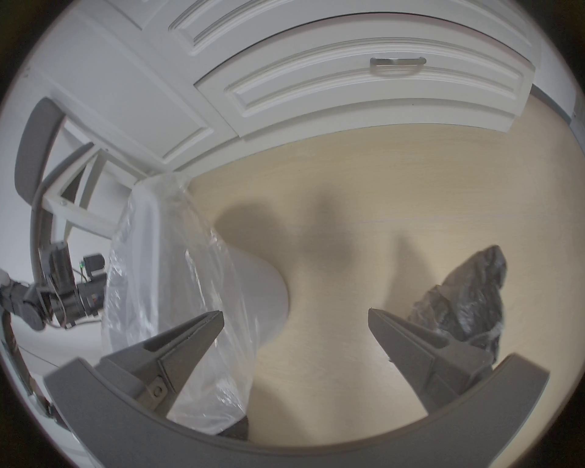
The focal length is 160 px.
<question>In this image, is pixel x=294, y=93 over 20 centimeters away from the camera?
1: No
2: Yes</question>
<answer>2</answer>
<question>Which one is farther, camera-wise: pixel x=325, y=275 or pixel x=291, y=150?
1: pixel x=325, y=275
2: pixel x=291, y=150</question>
<answer>2</answer>
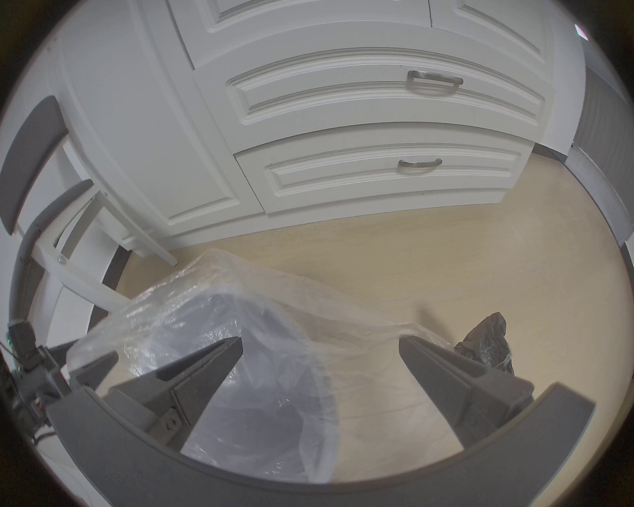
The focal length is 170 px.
<question>In this image, is pixel x=332, y=217 over 30 centimeters away from the camera?
1: Yes
2: No</question>
<answer>1</answer>
<question>Which one is farther, camera-wise: pixel x=461, y=241 or pixel x=410, y=159?
1: pixel x=461, y=241
2: pixel x=410, y=159</question>
<answer>1</answer>
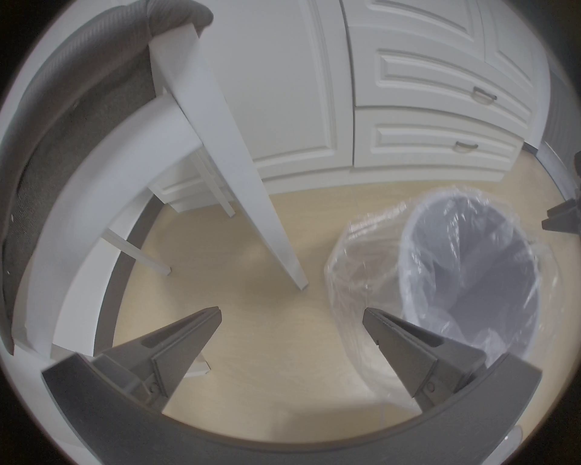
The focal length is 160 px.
<question>In this image, is pixel x=250, y=136 over 70 centimeters away from the camera?
1: No
2: Yes</question>
<answer>1</answer>
<question>Which one is farther, camera-wise: pixel x=300, y=197 or pixel x=337, y=141?
1: pixel x=337, y=141
2: pixel x=300, y=197</question>
<answer>2</answer>
